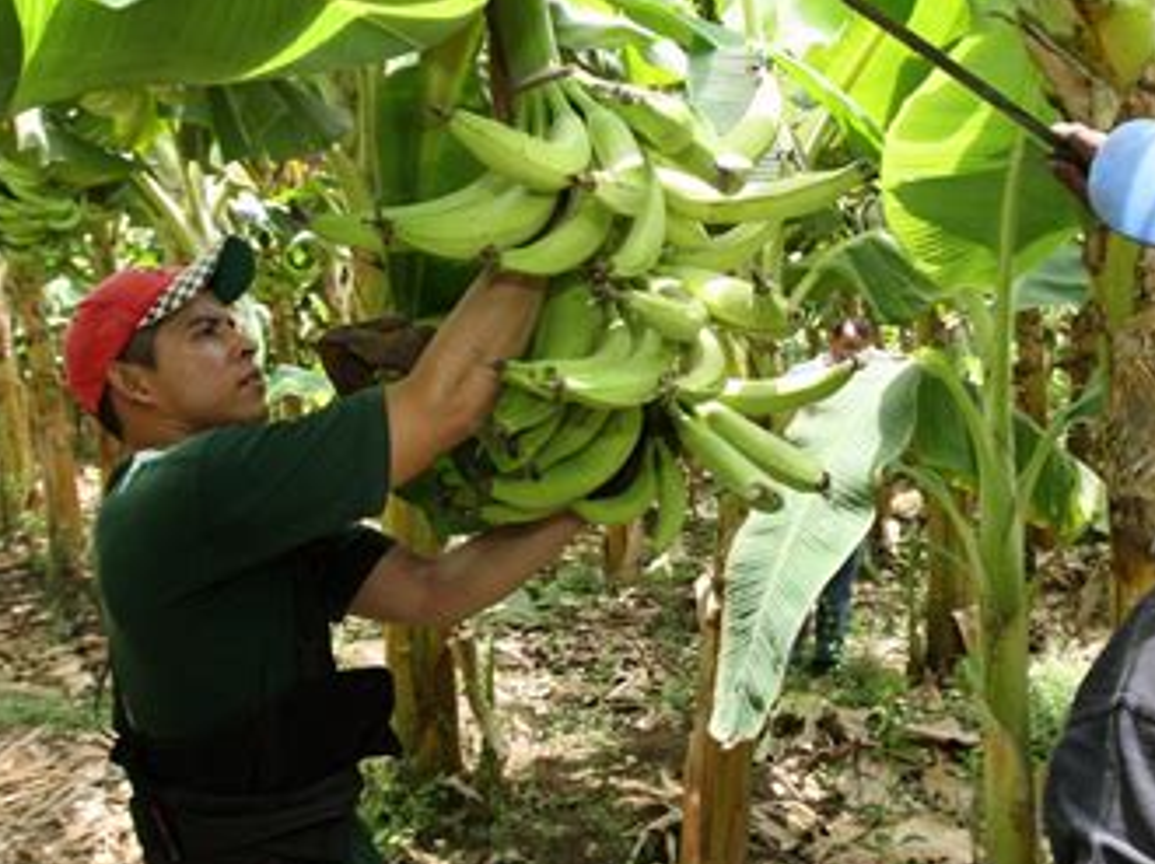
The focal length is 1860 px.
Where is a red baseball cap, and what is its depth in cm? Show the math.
Location: (145, 309)
Edge pixels: (68, 362), (246, 243)
Size in the image = √((246 − 68)² + (362 − 243)²) = 214 px
Actual size ≈ 24.1 cm
Distance from the camera = focal length × actual size / size in the image = 1860 × 24.1 / 214 = 209.5 cm
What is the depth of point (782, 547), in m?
2.58
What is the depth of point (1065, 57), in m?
1.83
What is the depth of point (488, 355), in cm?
164.7
